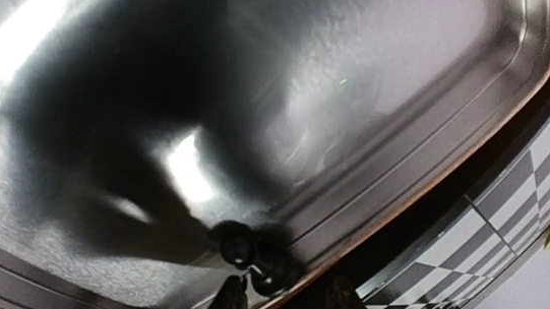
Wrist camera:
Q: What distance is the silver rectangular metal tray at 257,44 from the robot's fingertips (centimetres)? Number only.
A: 7
